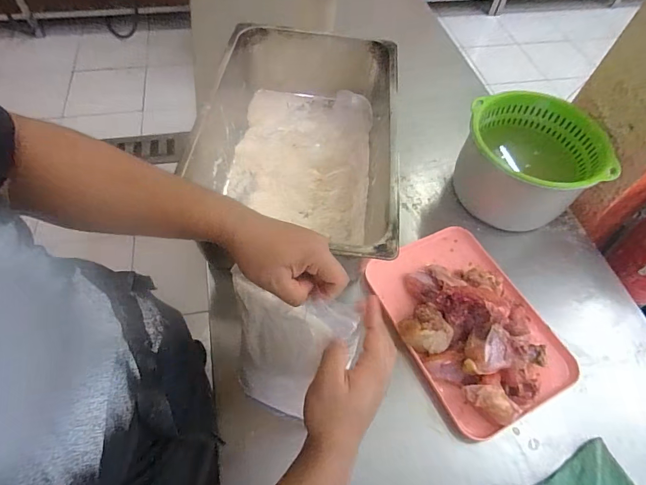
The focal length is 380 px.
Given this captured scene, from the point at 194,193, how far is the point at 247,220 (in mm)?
58

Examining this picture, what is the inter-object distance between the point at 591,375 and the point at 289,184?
58.4cm

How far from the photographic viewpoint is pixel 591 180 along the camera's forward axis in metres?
0.603

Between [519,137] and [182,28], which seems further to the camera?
[182,28]

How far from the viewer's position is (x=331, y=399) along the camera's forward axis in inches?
13.27

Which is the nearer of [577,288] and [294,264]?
[294,264]

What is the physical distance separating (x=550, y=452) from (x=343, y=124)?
650 millimetres

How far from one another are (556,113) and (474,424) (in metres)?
0.562

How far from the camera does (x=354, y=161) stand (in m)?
0.774

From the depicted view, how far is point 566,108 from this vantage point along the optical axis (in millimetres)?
707

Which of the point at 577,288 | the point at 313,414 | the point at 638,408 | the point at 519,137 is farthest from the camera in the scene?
the point at 519,137

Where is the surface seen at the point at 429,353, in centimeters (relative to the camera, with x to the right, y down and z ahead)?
(15.5, 16.2, 56.4)

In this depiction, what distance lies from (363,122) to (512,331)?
49.0 cm

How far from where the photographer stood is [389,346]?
39.8 centimetres

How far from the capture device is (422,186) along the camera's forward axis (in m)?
0.774

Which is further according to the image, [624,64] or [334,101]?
[334,101]

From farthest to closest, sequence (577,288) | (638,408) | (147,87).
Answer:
(147,87), (577,288), (638,408)

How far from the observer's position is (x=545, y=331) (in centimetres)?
60.6

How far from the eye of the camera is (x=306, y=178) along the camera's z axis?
74.7cm

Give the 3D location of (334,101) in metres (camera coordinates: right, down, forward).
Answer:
(0.025, -0.306, 0.834)

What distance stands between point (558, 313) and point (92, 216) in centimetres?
68.1

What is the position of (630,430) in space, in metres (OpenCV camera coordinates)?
(0.432, 0.264, 0.550)

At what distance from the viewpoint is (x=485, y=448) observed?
52.4cm
